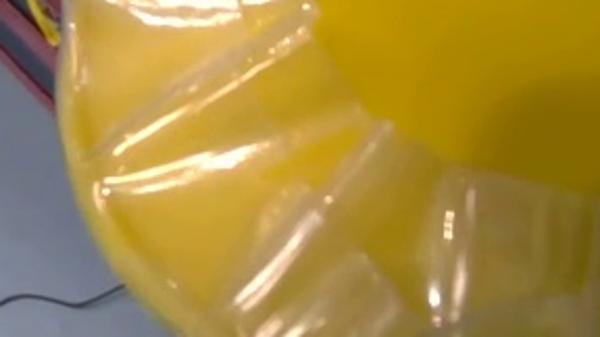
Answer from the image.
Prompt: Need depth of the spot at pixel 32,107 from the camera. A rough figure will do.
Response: About 155 centimetres from the camera.

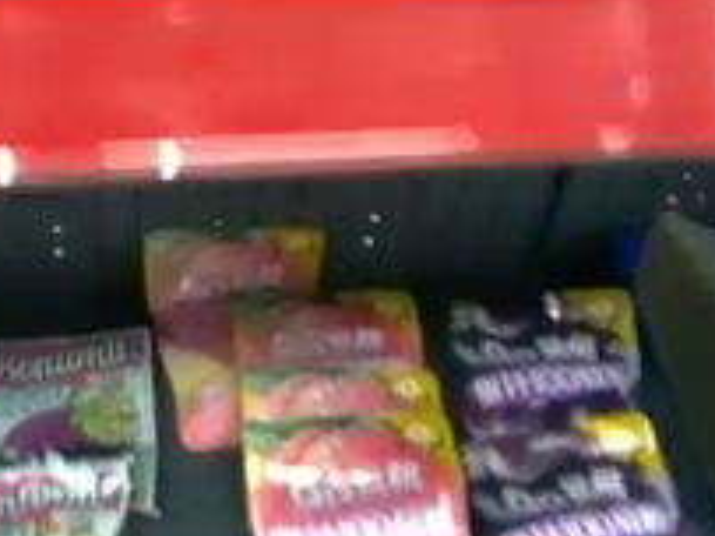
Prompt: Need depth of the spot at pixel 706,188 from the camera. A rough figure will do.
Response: About 78 centimetres from the camera.

